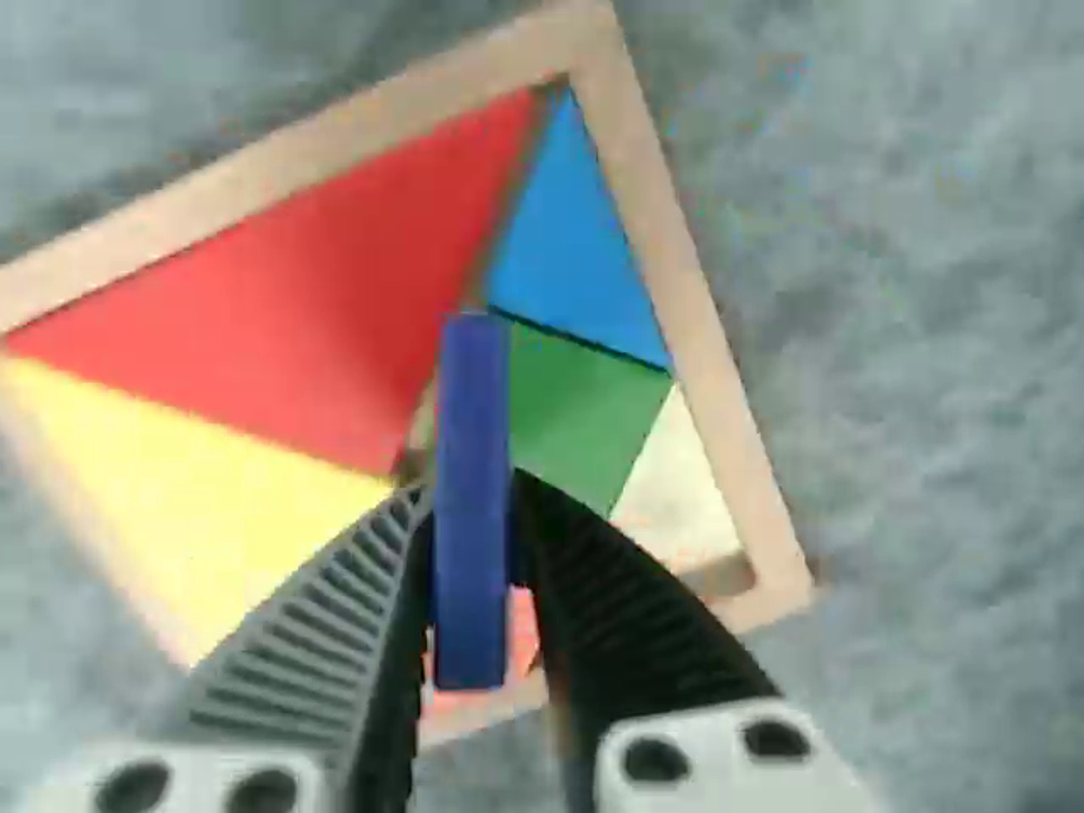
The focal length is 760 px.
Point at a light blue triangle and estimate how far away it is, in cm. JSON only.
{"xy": [563, 275], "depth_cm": 13.0}
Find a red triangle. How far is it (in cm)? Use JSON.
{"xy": [292, 329], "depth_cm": 13.4}
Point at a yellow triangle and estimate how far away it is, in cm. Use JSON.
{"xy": [215, 512], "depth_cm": 15.1}
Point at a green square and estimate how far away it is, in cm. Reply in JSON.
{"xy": [585, 405], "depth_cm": 14.1}
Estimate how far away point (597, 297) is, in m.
0.132
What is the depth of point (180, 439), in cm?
14.4
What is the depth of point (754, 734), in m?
0.076
